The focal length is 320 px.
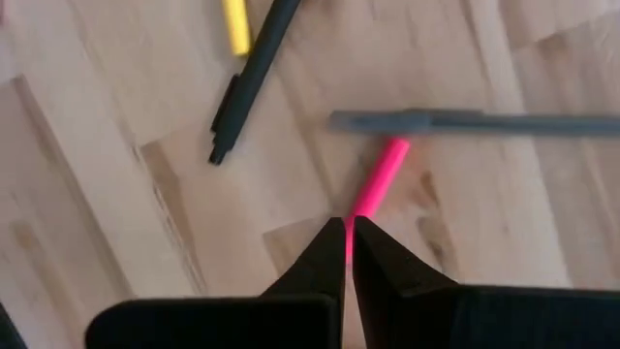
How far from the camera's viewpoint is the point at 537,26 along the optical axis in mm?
124

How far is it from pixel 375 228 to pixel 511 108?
0.087m

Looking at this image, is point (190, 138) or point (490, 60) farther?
point (190, 138)

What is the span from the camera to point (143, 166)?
16.2cm

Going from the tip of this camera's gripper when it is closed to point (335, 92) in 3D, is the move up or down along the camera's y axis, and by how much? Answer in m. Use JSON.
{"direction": "up", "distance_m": 0.056}

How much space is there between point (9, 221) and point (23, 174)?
0.033m

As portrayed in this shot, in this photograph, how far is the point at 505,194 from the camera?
0.454 ft

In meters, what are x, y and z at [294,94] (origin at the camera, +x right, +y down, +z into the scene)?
(-0.010, -0.037, 0.143)

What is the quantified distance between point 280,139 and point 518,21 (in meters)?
0.110

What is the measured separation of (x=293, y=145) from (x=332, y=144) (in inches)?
0.74

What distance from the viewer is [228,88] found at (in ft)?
0.473

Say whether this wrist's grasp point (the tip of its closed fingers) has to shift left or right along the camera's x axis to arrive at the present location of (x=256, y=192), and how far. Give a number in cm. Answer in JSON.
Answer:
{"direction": "left", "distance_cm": 4.0}

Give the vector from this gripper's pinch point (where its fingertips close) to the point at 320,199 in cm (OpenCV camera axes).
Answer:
(-0.8, -0.7, 4.3)

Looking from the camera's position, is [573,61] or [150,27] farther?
[150,27]

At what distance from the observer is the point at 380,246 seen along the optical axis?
79 millimetres

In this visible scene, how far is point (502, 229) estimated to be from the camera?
0.142 meters

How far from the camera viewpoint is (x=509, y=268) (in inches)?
5.71

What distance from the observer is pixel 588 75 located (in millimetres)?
125

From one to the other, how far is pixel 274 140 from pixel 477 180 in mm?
94

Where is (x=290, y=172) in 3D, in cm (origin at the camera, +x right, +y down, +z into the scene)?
(-1.2, -0.2, 15.1)

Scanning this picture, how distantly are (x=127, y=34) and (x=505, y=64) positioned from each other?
17.1 centimetres

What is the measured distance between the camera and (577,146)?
0.130 m

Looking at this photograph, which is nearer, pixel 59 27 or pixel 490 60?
pixel 490 60

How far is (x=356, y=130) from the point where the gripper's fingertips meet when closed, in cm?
5.1

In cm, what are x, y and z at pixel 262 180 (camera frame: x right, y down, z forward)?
(-2.6, 0.3, 15.4)
